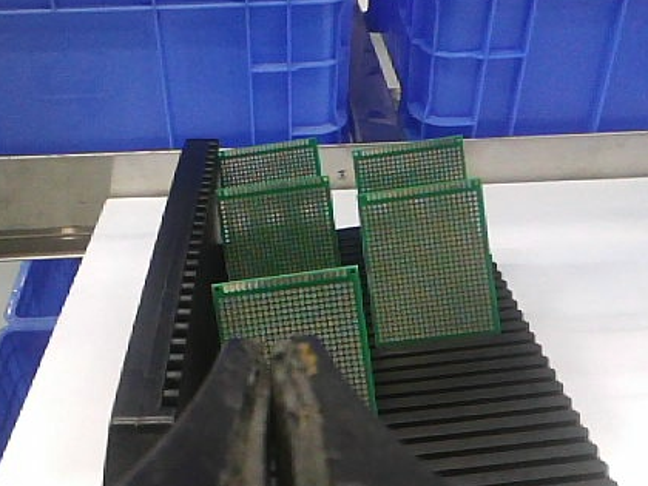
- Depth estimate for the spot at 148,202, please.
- 58.2 cm
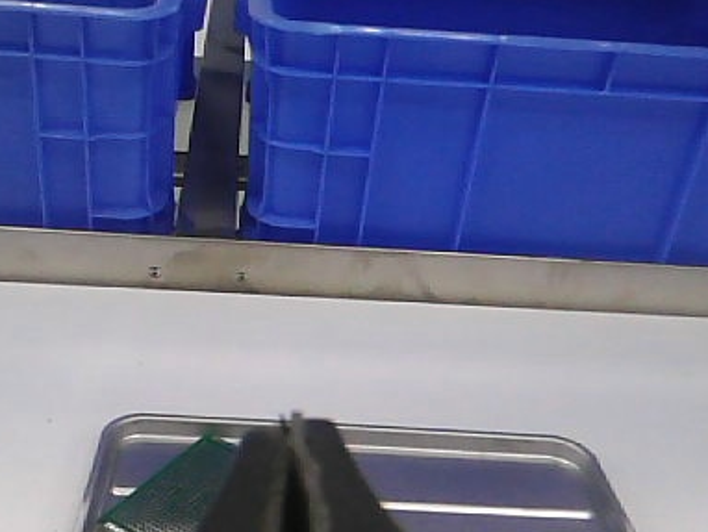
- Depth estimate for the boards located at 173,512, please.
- 39.1 cm
